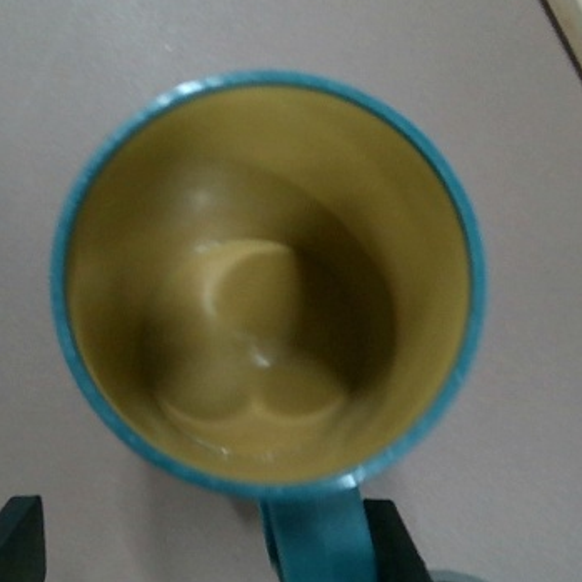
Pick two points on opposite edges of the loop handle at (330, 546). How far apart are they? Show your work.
Physical size ≈ 1.9 cm
Endpoints: (278, 561), (371, 536)
Size in the image = √((371 - 278)² + (561 - 536)²) = 96 px
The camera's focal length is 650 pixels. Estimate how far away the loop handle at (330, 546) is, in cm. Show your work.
Distance from the camera = focal length · physical size / size in the image = 650 · 1.9 / 96 = 12.9 cm
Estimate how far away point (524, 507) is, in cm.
20.4
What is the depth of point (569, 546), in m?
0.201
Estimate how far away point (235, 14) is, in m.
0.245
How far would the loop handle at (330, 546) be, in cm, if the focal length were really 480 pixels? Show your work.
Distance from the camera = focal length · physical size / size in the image = 480 · 1.9 / 96 = 9.5 cm
